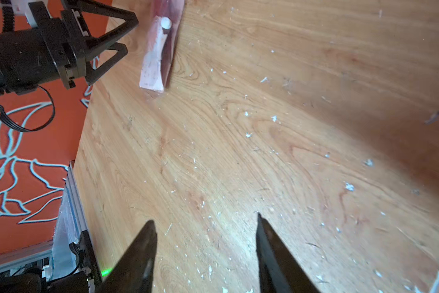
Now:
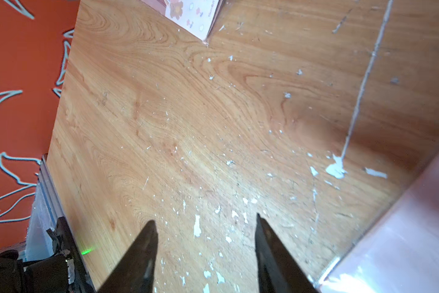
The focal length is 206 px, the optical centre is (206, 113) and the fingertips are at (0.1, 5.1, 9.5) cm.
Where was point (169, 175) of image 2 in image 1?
[195, 231]
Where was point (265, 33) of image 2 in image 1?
[321, 101]
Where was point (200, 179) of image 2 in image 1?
[231, 249]
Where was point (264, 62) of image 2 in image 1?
[318, 136]
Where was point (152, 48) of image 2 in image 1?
[180, 83]
